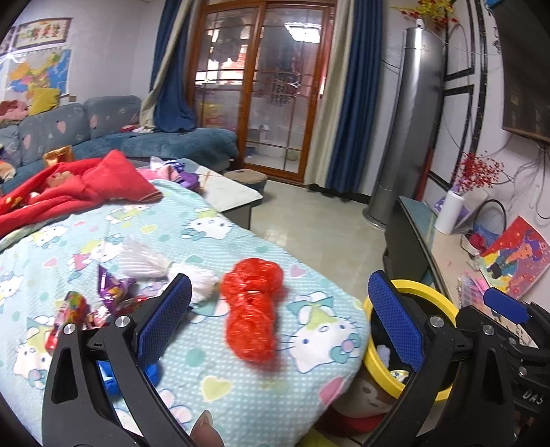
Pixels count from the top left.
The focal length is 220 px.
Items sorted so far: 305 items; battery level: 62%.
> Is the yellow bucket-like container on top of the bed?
No, it is on the floor beside the bed.
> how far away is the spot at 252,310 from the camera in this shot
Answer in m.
0.21
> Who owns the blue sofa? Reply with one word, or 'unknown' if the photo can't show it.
Unknown
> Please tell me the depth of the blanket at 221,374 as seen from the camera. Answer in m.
0.17
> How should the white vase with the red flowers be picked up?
Grip the body of the vase gently and keep it upright so the flowers don't get knocked or spill out.
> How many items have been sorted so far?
305 items
